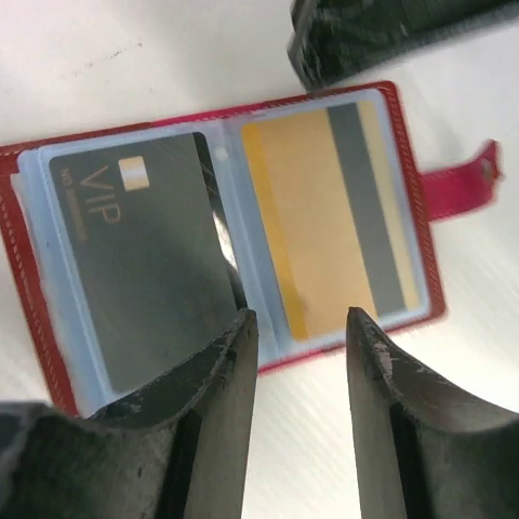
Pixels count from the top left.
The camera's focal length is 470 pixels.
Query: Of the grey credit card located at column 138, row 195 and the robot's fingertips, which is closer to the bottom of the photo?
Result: The robot's fingertips
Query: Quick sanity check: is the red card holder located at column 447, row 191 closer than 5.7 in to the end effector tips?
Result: Yep
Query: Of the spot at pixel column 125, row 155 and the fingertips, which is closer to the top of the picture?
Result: The spot at pixel column 125, row 155
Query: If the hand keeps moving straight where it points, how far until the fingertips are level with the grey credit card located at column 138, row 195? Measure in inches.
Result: About 1.7 in
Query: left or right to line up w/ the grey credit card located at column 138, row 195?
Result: Left
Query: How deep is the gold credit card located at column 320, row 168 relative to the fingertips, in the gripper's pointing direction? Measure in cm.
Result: About 6.1 cm
